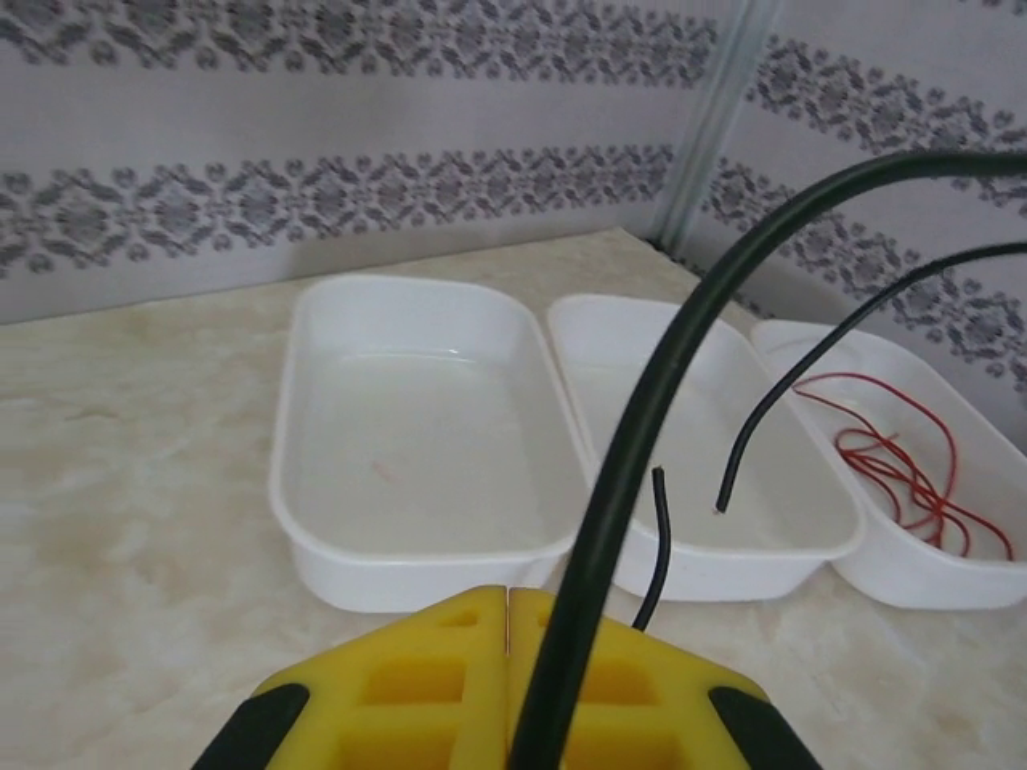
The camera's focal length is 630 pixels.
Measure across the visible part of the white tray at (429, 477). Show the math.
Actual size: about 16.0 cm
Edge pixels: (275, 444), (580, 444)
Apparent size = 580 - 275 = 305 px
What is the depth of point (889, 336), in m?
0.650
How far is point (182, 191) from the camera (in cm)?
45.2
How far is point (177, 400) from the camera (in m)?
0.408
